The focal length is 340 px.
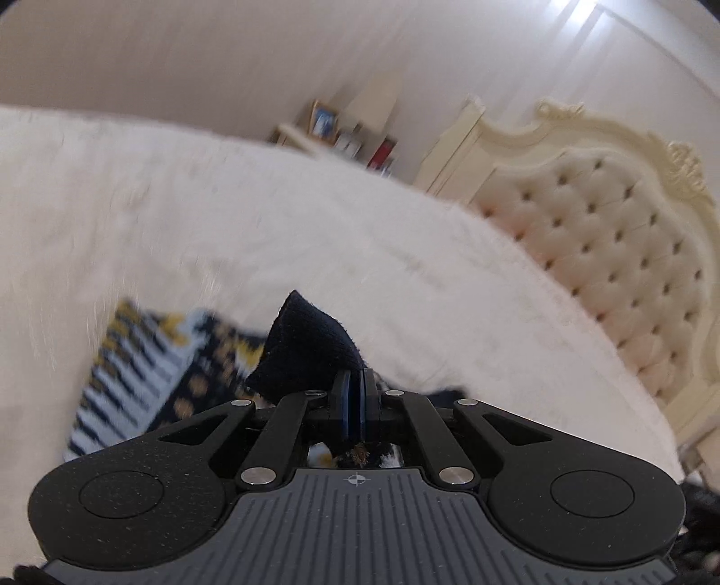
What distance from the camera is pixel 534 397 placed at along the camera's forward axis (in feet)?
1.52

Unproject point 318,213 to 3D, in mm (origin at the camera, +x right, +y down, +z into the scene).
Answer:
(-58, -128, 471)

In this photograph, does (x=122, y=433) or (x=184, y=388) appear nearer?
(x=122, y=433)

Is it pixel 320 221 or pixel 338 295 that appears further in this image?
pixel 320 221

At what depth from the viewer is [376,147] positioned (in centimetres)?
133.6

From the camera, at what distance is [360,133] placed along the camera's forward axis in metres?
1.33

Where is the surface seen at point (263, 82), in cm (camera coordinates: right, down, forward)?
(-35.2, -81.6, 102.0)

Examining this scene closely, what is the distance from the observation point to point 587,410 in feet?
1.89

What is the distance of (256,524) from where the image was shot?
46 millimetres

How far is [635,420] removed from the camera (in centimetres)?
68.5

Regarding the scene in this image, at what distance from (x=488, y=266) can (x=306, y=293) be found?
676mm

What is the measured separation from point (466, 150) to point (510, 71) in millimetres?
460

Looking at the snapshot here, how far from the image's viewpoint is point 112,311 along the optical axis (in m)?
0.17

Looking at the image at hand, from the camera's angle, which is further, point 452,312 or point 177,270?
point 452,312

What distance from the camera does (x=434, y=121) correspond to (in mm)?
1311

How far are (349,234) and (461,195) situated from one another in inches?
36.88

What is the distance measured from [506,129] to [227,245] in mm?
1247

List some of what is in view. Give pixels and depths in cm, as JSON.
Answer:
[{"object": "tufted cream headboard", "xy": [608, 234], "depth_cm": 97.3}]
